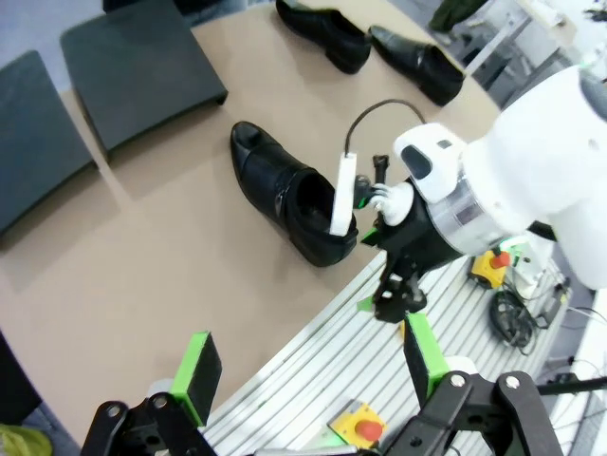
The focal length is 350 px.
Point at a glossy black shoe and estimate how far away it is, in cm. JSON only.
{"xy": [289, 195], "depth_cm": 46.5}
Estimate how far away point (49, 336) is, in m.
0.377
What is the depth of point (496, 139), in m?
0.229
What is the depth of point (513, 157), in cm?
21.7
